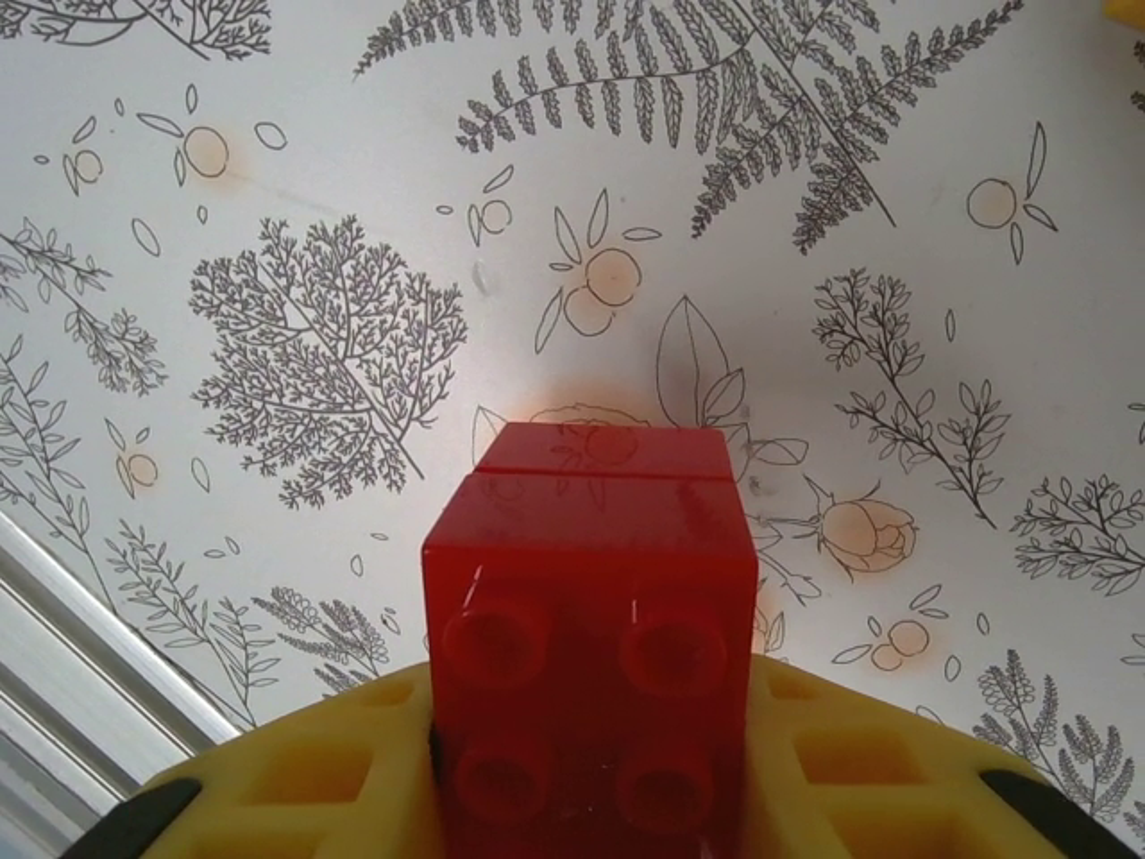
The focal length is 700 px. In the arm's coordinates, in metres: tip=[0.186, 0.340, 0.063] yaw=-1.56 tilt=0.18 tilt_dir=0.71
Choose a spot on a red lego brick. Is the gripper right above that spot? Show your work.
Red lego brick: pixel (591, 611)
Going straight down, the gripper lands at: (586, 695)
Error right in the picture ≈ 0.002 m
Error up in the picture ≈ 0.022 m
Picture right, in the arm's axes = (cos(yaw), sin(yaw)) = (cos(-1.56), sin(-1.56)) = (0.011, -1.000)
Picture up, in the arm's axes = (-sin(yaw), cos(yaw)) = (1.000, 0.011)
Move = error right × picture right + error up × picture up = 0.002 × (0.011, -1.000) + 0.022 × (1.000, 0.011) = (0.022, -0.002) m
Goal = tip + move = (0.186, 0.340) + (0.022, -0.002) = (0.208, 0.338) m
Distance to move = √(0.022² + (-0.002)²) = 0.022 m
Lined up (within 0.02 m)? 0.022 ≥ 0.02, so no
